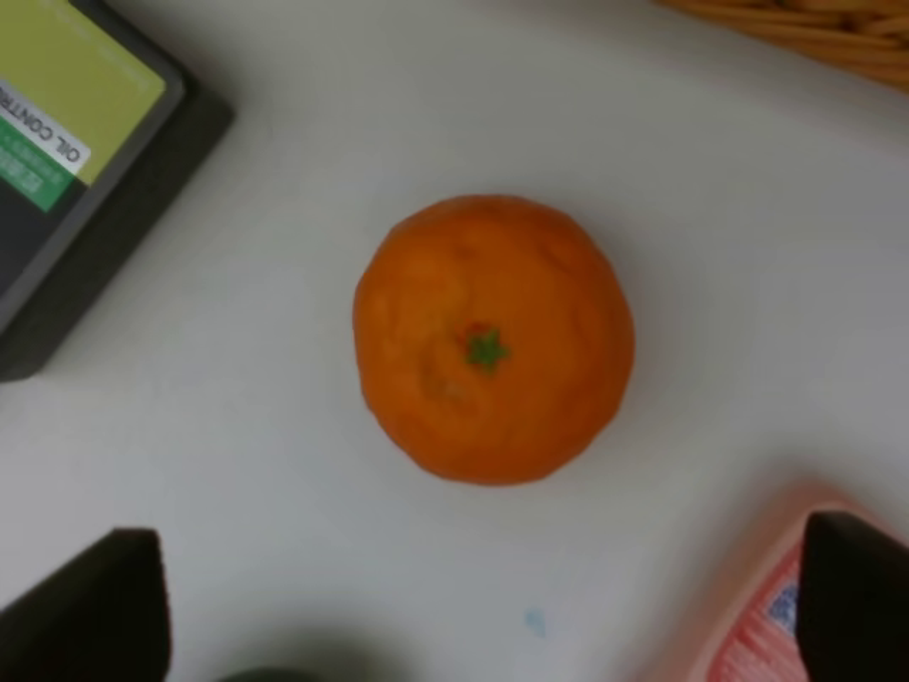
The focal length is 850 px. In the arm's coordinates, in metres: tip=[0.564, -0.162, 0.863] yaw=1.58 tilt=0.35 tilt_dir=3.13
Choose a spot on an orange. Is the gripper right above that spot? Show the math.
Orange: pixel (493, 340)
Going straight down, the gripper lands at: (470, 467)
Gap right in the picture ≈ 0.005 m
Gap up in the picture ≈ 0.029 m
Picture right, in the arm's axes = (cos(yaw), sin(yaw)) = (cos(1.58), sin(1.58)) = (-0.009, 1.000)
Picture up, in the arm's axes = (-sin(yaw), cos(yaw)) = (-1.000, -0.009)
Move = gap right × picture right + gap up × picture up = 0.005 × (-0.009, 1.000) + 0.029 × (-1.000, -0.009) = (-0.029, 0.005) m
Goal = tip + move = (0.564, -0.162) + (-0.029, 0.005) = (0.535, -0.157) m
Distance to move = √((-0.029)² + 0.005²) = 0.029 m
Lined up (within 0.02 m)? 0.029 ≥ 0.02, so no
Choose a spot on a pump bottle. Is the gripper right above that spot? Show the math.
Pump bottle: pixel (71, 158)
Going straight down, the gripper lands at: (470, 467)
Gap right in the picture ≈ -0.097 m
Gap up in the picture ≈ 0.074 m
Picture right, in the arm's axes = (cos(yaw), sin(yaw)) = (cos(1.58), sin(1.58)) = (-0.009, 1.000)
Picture up, in the arm's axes = (-sin(yaw), cos(yaw)) = (-1.000, -0.009)
Move = gap right × picture right + gap up × picture up = -0.097 × (-0.009, 1.000) + 0.074 × (-1.000, -0.009) = (-0.073, -0.098) m
Goal = tip + move = (0.564, -0.162) + (-0.073, -0.098) = (0.491, -0.260) m
Distance to move = √((-0.073)² + (-0.098)²) = 0.122 m
Lined up (within 0.02 m)? 0.122 ≥ 0.02, so no
